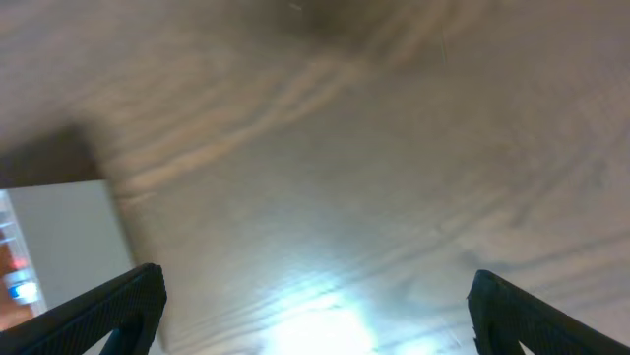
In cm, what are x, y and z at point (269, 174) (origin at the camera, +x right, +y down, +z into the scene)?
(-4.0, -0.2, 30.2)

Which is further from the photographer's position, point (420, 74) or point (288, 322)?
point (288, 322)

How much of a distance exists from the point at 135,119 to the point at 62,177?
0.323 feet

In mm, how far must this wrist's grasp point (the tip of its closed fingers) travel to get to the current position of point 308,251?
210

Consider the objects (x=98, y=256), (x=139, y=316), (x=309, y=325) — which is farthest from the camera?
(x=309, y=325)

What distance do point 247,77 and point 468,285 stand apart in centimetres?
28.0

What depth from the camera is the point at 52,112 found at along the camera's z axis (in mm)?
318

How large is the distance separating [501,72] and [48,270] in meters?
0.393

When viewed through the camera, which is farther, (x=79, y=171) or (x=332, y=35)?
(x=79, y=171)

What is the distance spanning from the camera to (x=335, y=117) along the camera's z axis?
0.293 meters

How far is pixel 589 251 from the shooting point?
0.279m

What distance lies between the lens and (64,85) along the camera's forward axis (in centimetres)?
31.6

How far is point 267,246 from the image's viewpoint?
0.305 meters

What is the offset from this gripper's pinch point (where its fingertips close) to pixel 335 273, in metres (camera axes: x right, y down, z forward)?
(0.022, 0.057, 0.206)

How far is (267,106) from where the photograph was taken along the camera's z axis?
0.980 feet

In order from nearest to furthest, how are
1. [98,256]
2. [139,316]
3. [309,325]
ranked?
1. [139,316]
2. [98,256]
3. [309,325]

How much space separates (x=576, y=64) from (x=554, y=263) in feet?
0.572

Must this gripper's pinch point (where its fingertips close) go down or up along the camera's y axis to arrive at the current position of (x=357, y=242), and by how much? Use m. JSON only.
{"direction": "down", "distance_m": 0.026}

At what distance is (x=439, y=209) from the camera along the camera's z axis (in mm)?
289

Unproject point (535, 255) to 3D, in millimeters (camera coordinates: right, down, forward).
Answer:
(200, 71, 283)

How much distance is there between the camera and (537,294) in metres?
0.285

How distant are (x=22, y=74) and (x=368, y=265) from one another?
0.392m

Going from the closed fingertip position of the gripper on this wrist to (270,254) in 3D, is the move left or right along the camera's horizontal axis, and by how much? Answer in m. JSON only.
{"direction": "left", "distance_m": 0.040}

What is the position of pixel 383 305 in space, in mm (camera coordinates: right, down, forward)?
(67, 121, 298)

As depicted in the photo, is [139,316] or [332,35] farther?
[332,35]

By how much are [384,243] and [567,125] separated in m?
0.189

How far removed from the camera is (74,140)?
0.318 metres
